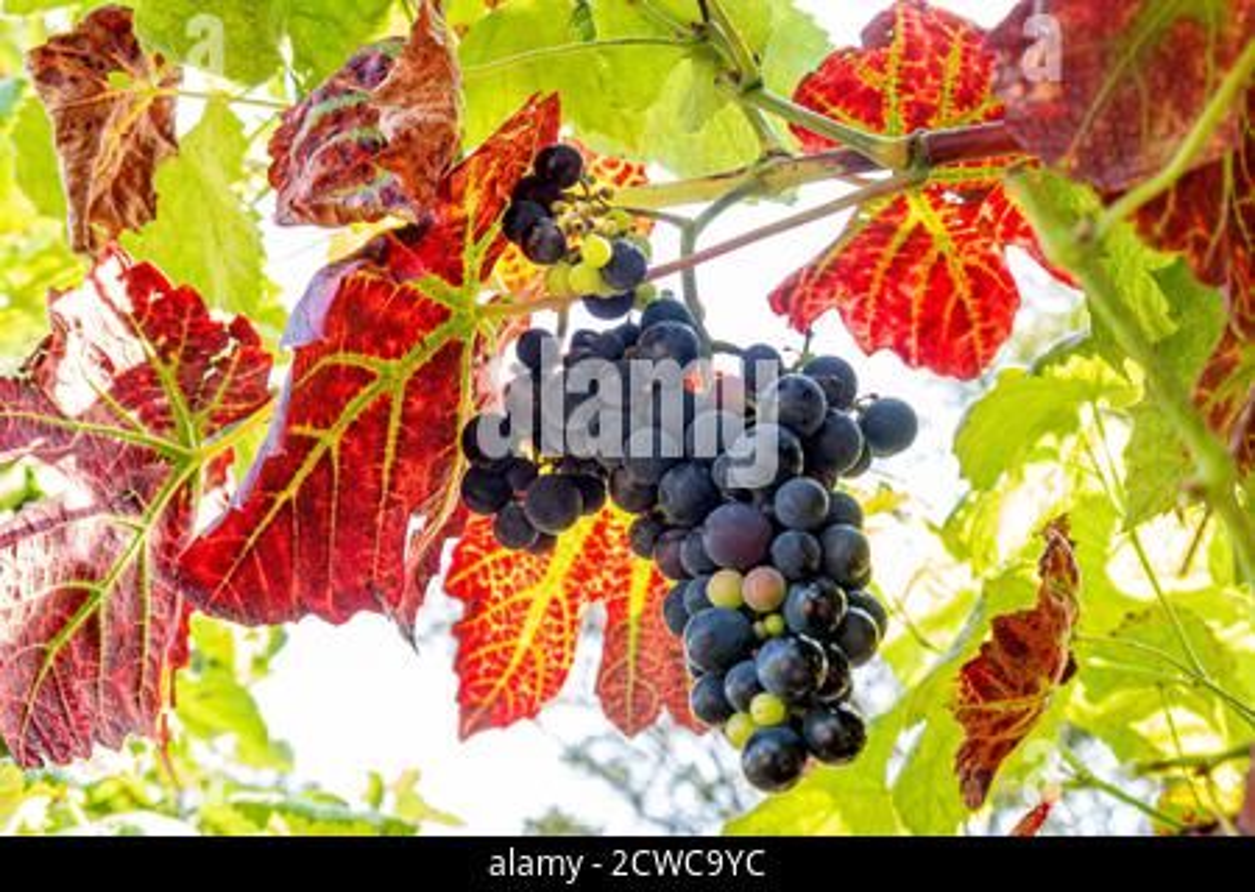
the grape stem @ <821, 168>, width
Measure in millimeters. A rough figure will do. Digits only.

7

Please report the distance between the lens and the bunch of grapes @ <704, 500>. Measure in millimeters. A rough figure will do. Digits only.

577

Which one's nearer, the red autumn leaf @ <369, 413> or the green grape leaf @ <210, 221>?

red autumn leaf

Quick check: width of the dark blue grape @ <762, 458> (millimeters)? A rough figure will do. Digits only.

18

